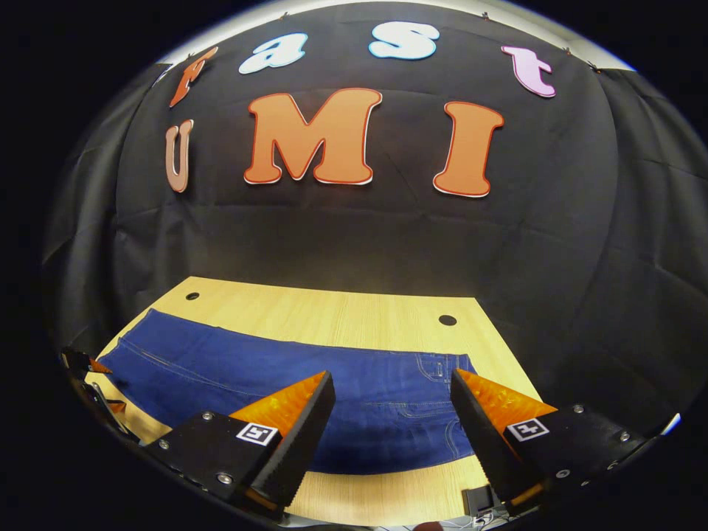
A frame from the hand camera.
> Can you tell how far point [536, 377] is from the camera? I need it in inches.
24.0 in
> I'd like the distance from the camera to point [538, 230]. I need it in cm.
51.2 cm
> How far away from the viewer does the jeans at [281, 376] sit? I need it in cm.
38.2 cm
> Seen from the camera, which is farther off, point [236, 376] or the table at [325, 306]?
The table at [325, 306]
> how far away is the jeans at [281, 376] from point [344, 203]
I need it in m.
0.458 m
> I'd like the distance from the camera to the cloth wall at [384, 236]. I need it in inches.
23.4 in
